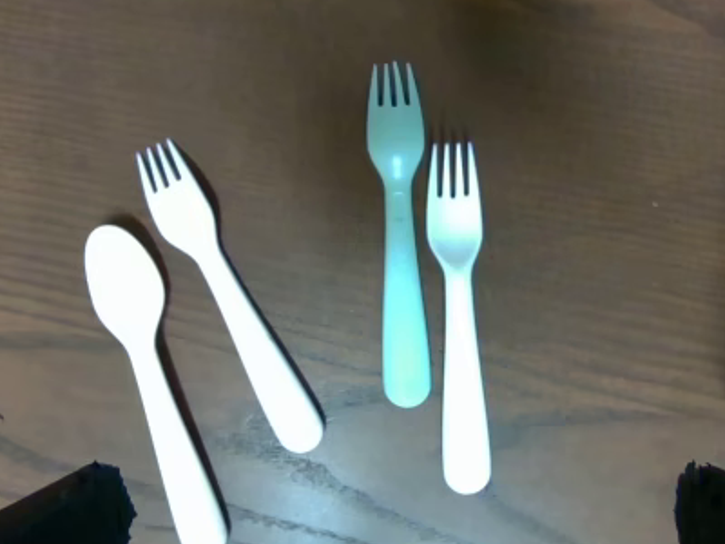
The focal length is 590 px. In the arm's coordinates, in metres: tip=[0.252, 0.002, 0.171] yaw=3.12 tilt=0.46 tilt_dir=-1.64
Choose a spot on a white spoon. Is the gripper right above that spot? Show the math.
White spoon: at (127, 291)
Where the gripper would land: (385, 361)
Gap right in the picture ≈ -0.119 m
Gap up in the picture ≈ 0.032 m
Picture right, in the arm's axes = (cos(yaw), sin(yaw)) = (cos(3.12), sin(3.12)) = (-1.000, 0.022)
Picture up, in the arm's axes = (-sin(yaw), cos(yaw)) = (-0.022, -1.000)
Move = gap right * picture right + gap up * picture up = -0.119 * (-1.000, 0.022) + 0.032 * (-0.022, -1.000) = (0.118, -0.035) m
Goal = tip + move = (0.252, 0.002) + (0.118, -0.035) = (0.370, -0.033) m
Distance to move = sqrt(0.118^2 + (-0.035)^2) = 0.123 m
Lined up (within 0.02 m)? 0.123 >= 0.02, so no
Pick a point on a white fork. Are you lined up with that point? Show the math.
White fork: at (176, 198)
Where the gripper would land: (385, 361)
Gap right in the picture ≈ -0.097 m
Gap up in the picture ≈ 0.075 m
Picture right, in the arm's axes = (cos(yaw), sin(yaw)) = (cos(3.12), sin(3.12)) = (-1.000, 0.022)
Picture up, in the arm's axes = (-sin(yaw), cos(yaw)) = (-0.022, -1.000)
Move = gap right * picture right + gap up * picture up = -0.097 * (-1.000, 0.022) + 0.075 * (-0.022, -1.000) = (0.095, -0.077) m
Goal = tip + move = (0.252, 0.002) + (0.095, -0.077) = (0.347, -0.075) m
Distance to move = sqrt(0.095^2 + (-0.077)^2) = 0.122 m
Lined up (within 0.02 m)? 0.122 >= 0.02, so no
